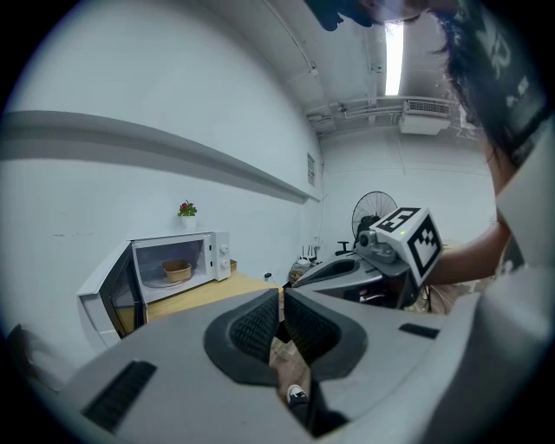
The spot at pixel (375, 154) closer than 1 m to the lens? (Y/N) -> N
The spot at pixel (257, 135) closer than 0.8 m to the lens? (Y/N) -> N
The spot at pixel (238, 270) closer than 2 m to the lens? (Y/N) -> Y
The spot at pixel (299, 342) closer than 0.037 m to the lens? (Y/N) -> N
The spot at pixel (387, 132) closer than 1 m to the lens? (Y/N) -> N
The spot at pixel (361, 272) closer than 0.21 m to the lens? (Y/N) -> Y
